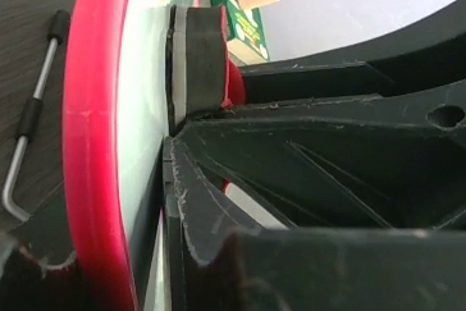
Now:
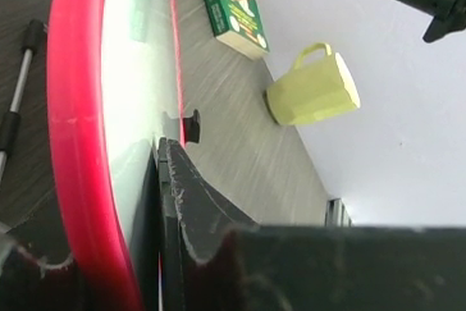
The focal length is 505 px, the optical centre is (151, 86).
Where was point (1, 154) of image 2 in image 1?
[23, 138]
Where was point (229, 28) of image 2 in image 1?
[235, 36]
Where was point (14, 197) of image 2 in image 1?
[36, 179]
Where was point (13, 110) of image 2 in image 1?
[36, 96]
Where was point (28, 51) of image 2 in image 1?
[54, 40]
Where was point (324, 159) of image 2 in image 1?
hidden
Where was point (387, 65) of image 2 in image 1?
hidden
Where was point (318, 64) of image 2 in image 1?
hidden
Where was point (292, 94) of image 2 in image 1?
hidden
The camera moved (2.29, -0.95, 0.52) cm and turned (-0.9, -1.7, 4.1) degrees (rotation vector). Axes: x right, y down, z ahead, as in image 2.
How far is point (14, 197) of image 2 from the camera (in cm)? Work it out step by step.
In image 1: (36, 179)
Lens distortion: small
Corrected for the turn = (36, 179) rotated by (0.9, 1.7, -4.1) degrees = (59, 178)
Parallax in x = 59 − 14 = 45 px
Pixels from centre = 59 − 151 = -92 px
Depth = (focal length × move right − pixels from centre × move ahead) ÷ parallax = (505 × 2.29 − (-92) × 0.52) ÷ 45 = (1156.45 − (-47.84)) ÷ 45 = 1204.29 ÷ 45 = 26.8 cm
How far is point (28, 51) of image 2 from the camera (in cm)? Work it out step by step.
In image 1: (54, 40)
Lens distortion: small
Corrected for the turn = (54, 40) rotated by (0.9, 1.7, -4.1) degrees = (66, 39)
Parallax in x = 66 − 28 = 38 px
Pixels from centre = 66 − 151 = -85 px
Depth = (focal length × move right − pixels from centre × move ahead) ÷ parallax = (505 × 2.29 − (-85) × 0.52) ÷ 38 = (1156.45 − (-44.2)) ÷ 38 = 1200.65 ÷ 38 = 31.6 cm
